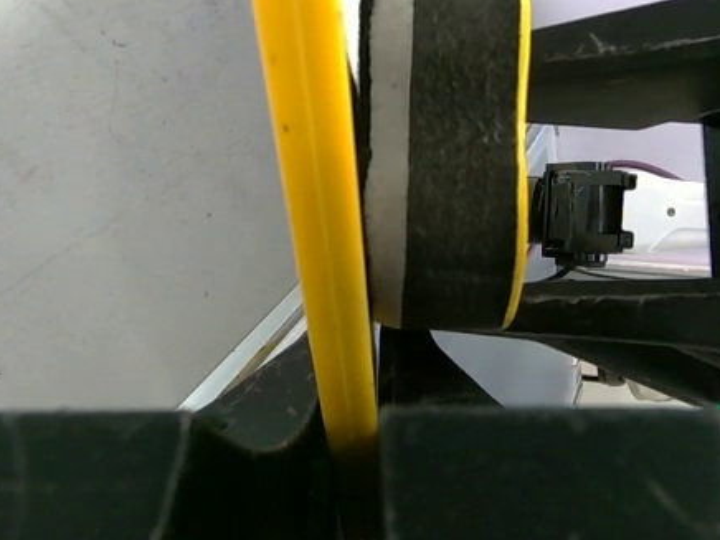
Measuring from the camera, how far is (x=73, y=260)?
0.255 m

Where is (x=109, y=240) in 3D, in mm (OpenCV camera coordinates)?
(-101, -12, 268)

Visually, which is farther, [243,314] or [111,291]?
[243,314]

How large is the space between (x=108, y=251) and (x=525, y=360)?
62.4 centimetres

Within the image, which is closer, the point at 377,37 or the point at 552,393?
the point at 377,37

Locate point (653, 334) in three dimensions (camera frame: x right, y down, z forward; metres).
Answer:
(0.040, 0.009, 0.087)

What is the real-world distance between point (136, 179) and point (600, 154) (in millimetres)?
683

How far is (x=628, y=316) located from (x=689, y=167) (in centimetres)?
78.2

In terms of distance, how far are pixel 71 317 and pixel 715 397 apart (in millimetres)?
223

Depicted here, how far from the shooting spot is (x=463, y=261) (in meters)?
0.075

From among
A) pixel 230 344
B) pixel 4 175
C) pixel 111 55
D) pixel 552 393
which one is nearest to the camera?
pixel 4 175

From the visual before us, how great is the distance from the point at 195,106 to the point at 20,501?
28.7 centimetres

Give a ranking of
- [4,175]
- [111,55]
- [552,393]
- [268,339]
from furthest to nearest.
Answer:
[552,393], [268,339], [111,55], [4,175]

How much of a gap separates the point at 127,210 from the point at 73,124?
41 mm

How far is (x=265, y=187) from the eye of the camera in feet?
1.140

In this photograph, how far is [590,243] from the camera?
0.507m

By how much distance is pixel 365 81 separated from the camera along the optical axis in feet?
0.222

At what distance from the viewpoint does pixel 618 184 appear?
1.625 feet

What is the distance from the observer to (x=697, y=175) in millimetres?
765

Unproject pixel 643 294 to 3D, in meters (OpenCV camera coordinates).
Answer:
(0.039, 0.003, 0.087)

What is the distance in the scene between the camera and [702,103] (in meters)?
0.111

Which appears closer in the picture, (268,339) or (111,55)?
(111,55)

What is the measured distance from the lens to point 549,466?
32 mm
